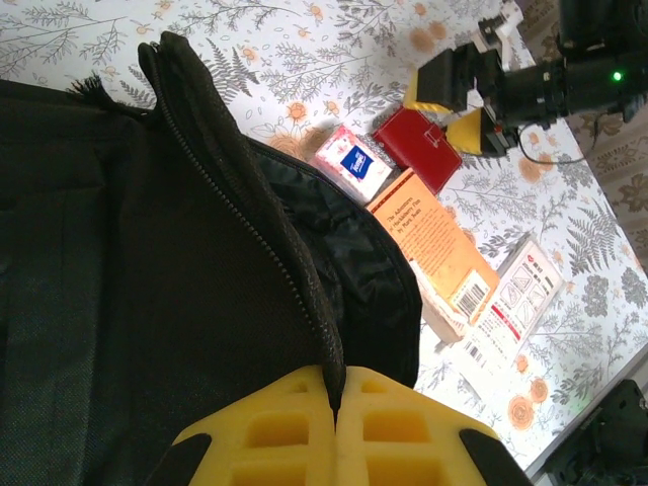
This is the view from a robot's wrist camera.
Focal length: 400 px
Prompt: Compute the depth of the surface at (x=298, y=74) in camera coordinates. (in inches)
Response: The camera is 17.8 inches from the surface at (x=298, y=74).

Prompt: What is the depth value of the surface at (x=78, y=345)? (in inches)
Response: Looks like 9.7 inches.

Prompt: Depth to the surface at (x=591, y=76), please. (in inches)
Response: Close to 13.3 inches.

